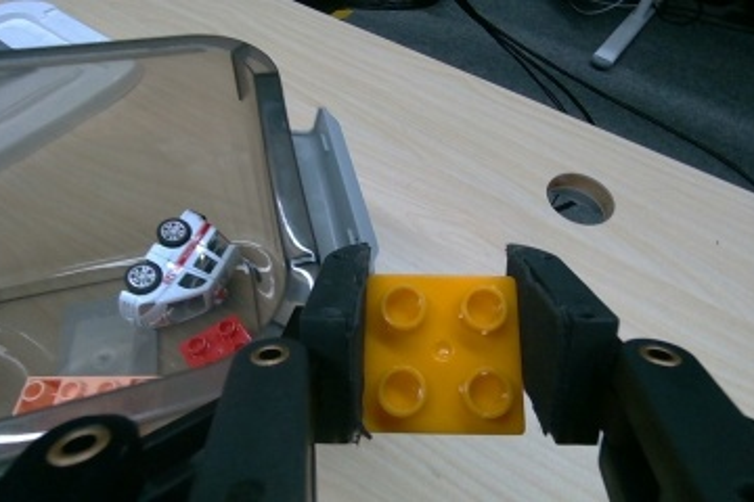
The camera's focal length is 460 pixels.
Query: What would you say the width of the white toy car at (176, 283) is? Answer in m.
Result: 0.042
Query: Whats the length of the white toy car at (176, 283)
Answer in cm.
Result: 5.9
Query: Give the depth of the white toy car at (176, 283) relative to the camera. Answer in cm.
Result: 22.6
